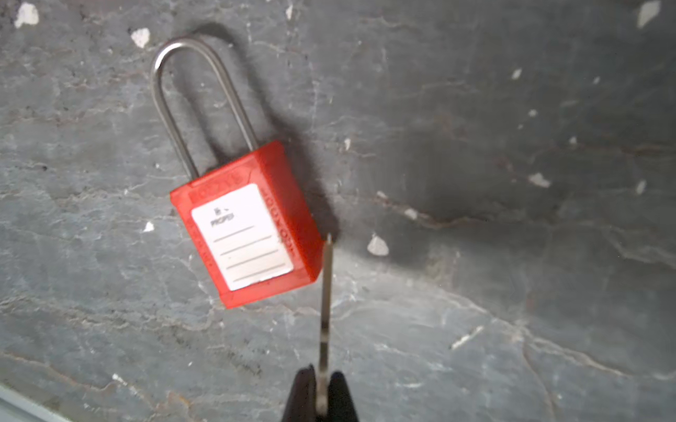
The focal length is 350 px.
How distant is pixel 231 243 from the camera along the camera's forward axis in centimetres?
11.9

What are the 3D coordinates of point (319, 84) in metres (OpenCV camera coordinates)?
(-0.007, -0.040, 0.116)

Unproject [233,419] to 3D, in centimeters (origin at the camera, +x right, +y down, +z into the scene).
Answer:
(-5.2, 9.5, 17.8)

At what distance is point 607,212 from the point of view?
0.11 metres

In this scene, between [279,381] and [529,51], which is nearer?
[529,51]

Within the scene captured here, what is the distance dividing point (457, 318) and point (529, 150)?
2.40 inches

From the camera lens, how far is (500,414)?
0.476 ft

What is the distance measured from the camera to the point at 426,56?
0.350 feet

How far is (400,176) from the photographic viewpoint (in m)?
0.12

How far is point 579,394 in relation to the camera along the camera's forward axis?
0.444ft

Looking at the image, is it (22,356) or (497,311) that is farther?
(22,356)

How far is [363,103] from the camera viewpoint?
11.5 centimetres

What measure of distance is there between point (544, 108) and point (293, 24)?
0.08 m

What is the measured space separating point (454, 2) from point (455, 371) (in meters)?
0.12

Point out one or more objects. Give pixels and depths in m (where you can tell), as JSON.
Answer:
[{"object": "key", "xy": [325, 307]}, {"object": "red padlock", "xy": [244, 220], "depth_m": 0.115}]

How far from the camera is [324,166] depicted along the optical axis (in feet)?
0.41

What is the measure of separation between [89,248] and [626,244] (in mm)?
210

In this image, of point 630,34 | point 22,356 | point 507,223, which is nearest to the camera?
point 630,34
